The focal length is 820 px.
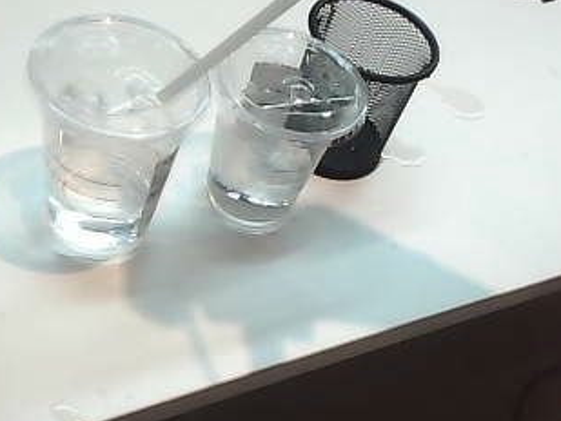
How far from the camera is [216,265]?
52.3 centimetres

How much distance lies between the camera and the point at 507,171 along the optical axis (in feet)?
2.17

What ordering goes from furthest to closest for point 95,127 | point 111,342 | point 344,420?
1. point 344,420
2. point 111,342
3. point 95,127

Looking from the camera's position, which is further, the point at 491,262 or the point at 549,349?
the point at 549,349

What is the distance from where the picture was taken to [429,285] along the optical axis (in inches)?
22.16

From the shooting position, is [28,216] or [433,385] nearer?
[28,216]

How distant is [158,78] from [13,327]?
0.16 m

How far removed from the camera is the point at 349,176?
0.61 meters

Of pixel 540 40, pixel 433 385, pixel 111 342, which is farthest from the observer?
pixel 433 385

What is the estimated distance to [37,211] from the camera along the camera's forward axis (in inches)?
20.11

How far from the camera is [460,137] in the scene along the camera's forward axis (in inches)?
26.51

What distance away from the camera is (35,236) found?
0.50 metres

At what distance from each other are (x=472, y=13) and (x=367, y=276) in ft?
1.17

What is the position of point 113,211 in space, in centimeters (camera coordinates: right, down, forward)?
(-9.6, 0.0, 46.6)

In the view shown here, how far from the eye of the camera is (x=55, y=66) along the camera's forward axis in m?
0.42

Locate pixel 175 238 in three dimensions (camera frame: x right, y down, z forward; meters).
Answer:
(-0.068, 0.018, 0.528)

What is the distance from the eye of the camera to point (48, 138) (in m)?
0.44

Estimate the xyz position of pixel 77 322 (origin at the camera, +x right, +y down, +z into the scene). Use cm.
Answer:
(-11.8, 6.5, 46.9)

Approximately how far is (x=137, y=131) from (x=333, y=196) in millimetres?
209

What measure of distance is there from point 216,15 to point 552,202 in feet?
1.01

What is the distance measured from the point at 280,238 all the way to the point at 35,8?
271mm

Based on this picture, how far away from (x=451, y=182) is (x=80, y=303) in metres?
0.30

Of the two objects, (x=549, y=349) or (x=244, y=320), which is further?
(x=549, y=349)
